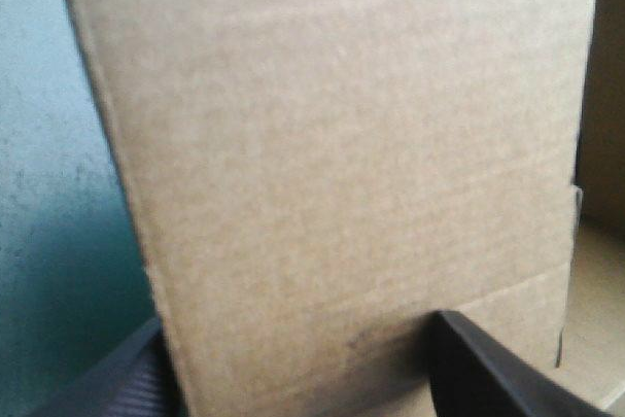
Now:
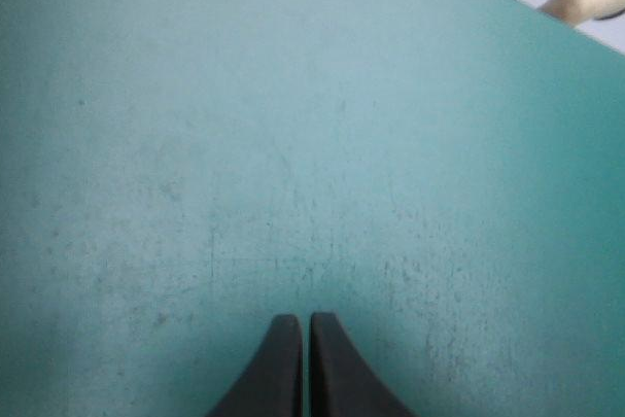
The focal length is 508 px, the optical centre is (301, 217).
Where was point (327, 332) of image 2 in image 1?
on the gripper
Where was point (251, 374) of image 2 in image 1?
on the gripper
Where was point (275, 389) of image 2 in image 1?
on the gripper
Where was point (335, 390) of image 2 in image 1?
on the gripper
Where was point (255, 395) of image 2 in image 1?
on the gripper
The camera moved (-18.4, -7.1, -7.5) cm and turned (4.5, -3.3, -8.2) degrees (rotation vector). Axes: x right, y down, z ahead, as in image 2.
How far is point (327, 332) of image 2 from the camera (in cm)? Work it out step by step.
In image 1: it moves with the camera, so can't triangulate
Depth by eye ≈ 10.5 cm
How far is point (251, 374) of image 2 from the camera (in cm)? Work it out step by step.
In image 1: it moves with the camera, so can't triangulate
Depth by eye ≈ 8.9 cm
